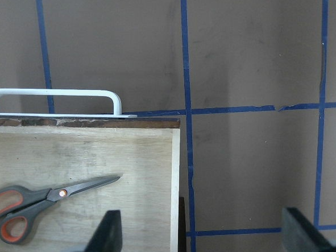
Hey, is the scissors at pixel [49, 199] within 650 mm of your fingertips right now?
=> yes
